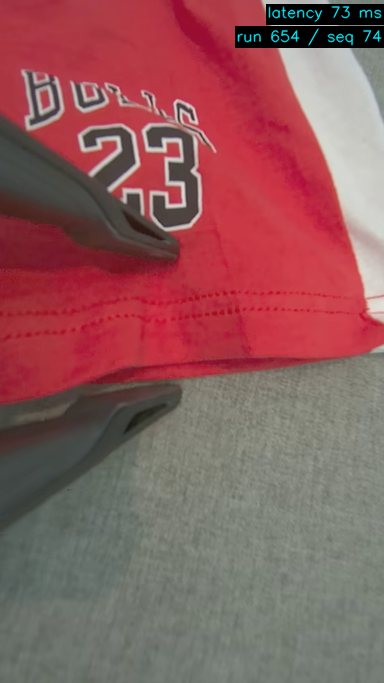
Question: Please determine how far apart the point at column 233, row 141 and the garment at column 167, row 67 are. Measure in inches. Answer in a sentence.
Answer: A straight line from the point at column 233, row 141 to the garment at column 167, row 67 would be 1.5 inches long.

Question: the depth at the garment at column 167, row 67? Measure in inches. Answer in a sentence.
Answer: The camera is separated from the garment at column 167, row 67 by 4.9 inches.

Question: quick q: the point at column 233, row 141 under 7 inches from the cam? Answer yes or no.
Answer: Yes

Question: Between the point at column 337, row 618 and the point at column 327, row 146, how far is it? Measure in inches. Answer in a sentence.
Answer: Between the point at column 327, row 146 and the point at column 337, row 618, the distance is 6.1 inches.

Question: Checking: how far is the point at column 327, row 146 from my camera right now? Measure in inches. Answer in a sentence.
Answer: Seen from the camera, the point at column 327, row 146 lies at a depth of 5.1 inches.

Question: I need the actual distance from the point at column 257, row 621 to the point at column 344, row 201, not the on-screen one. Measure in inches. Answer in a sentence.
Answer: Measured point to point, the point at column 257, row 621 and the point at column 344, row 201 are 5.3 inches apart.

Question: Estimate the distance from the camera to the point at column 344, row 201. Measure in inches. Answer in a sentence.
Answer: The distance between the lens and the point at column 344, row 201 is 5.0 inches.

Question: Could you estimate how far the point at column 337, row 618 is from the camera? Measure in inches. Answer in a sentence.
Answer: The camera's distance to the point at column 337, row 618 comes out to 3.9 inches.

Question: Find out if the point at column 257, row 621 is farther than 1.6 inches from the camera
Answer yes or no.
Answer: Yes

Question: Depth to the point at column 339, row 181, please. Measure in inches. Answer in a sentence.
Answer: The point at column 339, row 181 appears at a camera distance of 5.0 inches.

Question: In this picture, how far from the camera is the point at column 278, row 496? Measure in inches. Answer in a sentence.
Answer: The point at column 278, row 496 appears at a camera distance of 3.9 inches.

